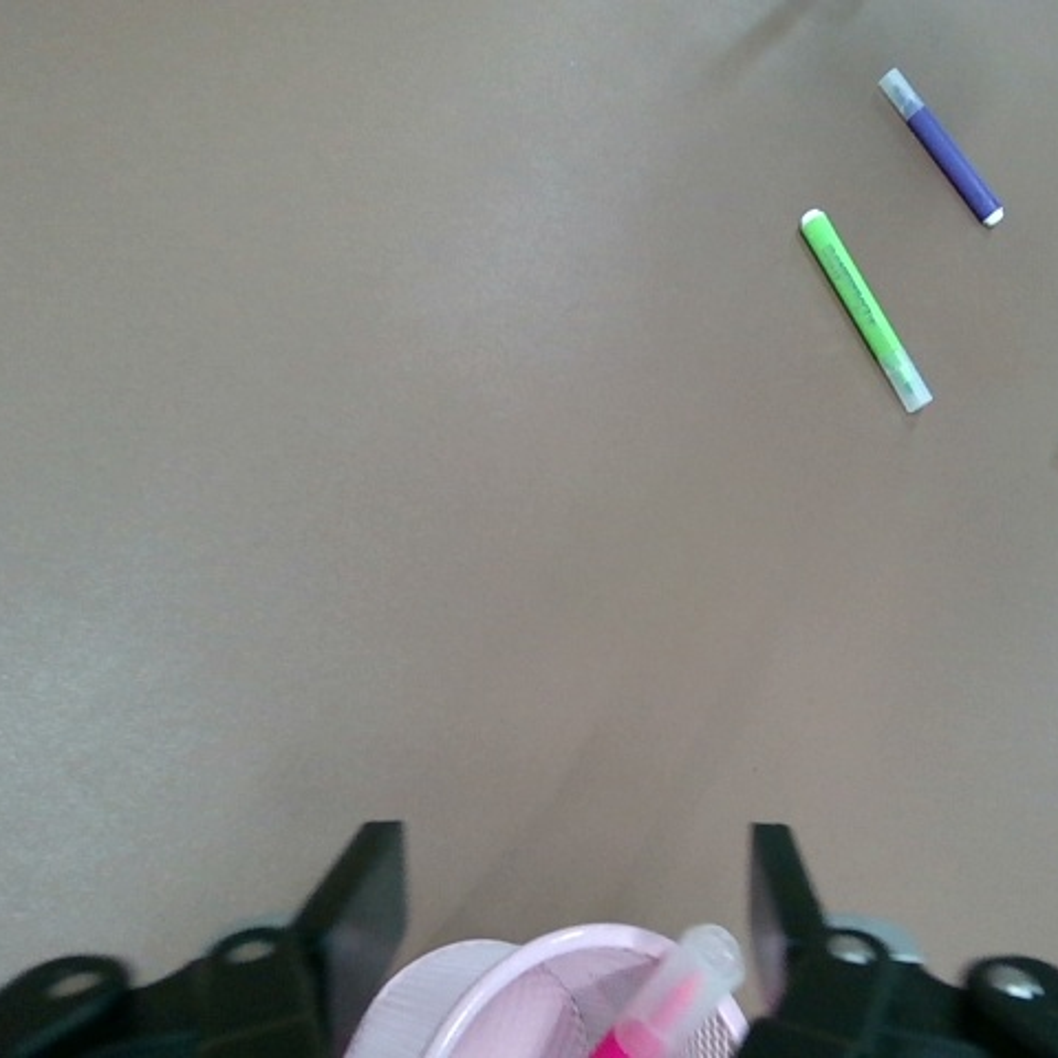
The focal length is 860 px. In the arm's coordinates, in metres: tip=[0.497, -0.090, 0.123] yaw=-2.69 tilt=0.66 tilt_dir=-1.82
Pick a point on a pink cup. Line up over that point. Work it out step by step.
Pink cup: pixel (468, 1003)
Going straight down, the gripper lands at: (419, 877)
Gap right in the picture ≈ -0.010 m (measured parallel to the ground, though from here the point appears right of the landing spot)
Gap up in the picture ≈ -0.027 m
Picture right, in the arm's axes = (cos(yaw), sin(yaw)) = (cos(-2.69), sin(-2.69)) = (-0.900, -0.436)
Picture up, in the arm's axes = (-sin(yaw), cos(yaw)) = (0.436, -0.900)
Move = gap right * picture right + gap up * picture up = -0.010 * (-0.900, -0.436) + (-0.027) * (0.436, -0.900) = (-0.003, 0.029) m
Target = tip + move = (0.497, -0.090) + (-0.003, 0.029) = (0.494, -0.061) m
Length of the move = sqrt((-0.003)^2 + 0.029^2) = 0.029 m
Already lined up (within 0.02 m)? 0.029 >= 0.02, so no
